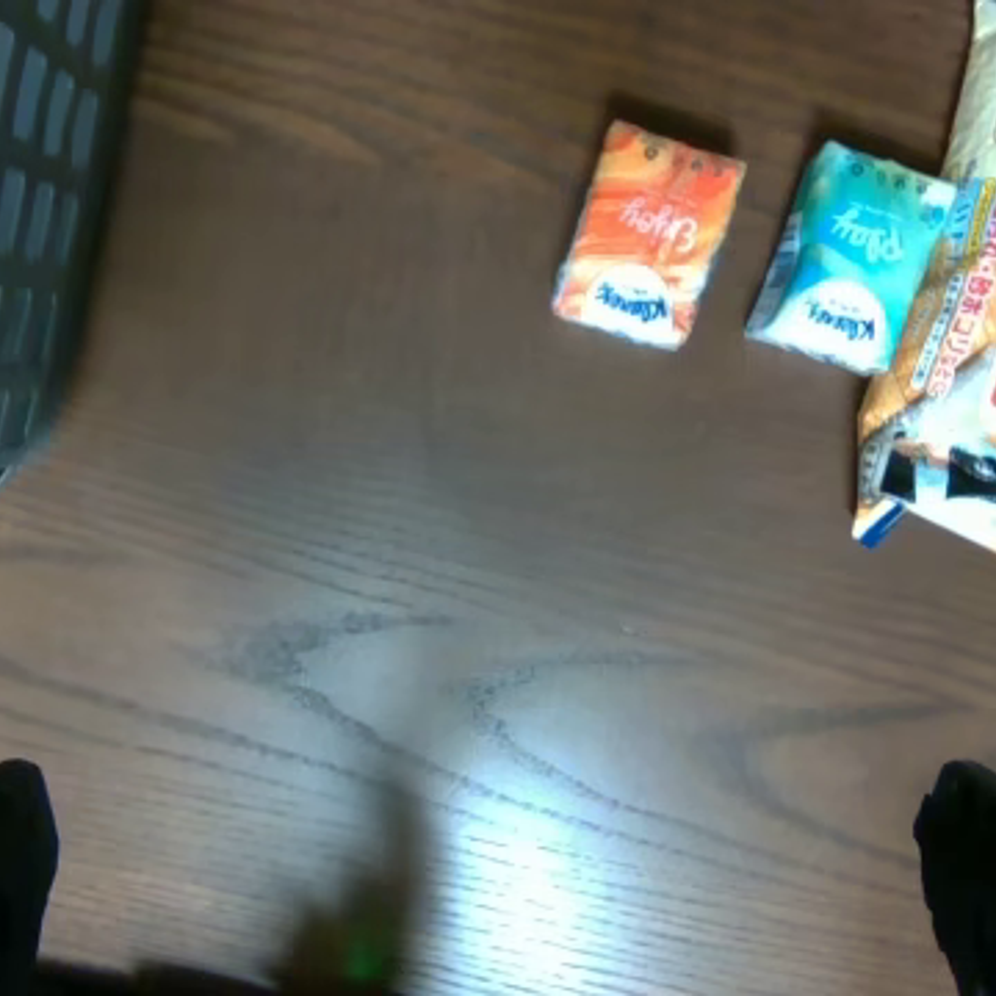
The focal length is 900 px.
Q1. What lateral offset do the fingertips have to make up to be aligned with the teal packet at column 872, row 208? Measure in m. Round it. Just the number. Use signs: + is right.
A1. 0.14

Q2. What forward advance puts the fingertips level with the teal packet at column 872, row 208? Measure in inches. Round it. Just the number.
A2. 11

